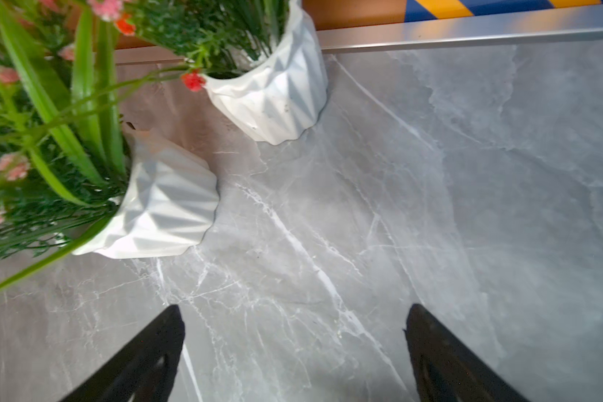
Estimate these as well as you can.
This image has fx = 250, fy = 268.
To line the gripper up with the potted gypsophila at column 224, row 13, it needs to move 35 millimetres to the left.
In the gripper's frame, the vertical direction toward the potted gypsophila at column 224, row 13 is up.
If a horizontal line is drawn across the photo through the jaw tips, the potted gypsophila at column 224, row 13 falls above it.
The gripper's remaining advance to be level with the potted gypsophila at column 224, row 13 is 79 millimetres.
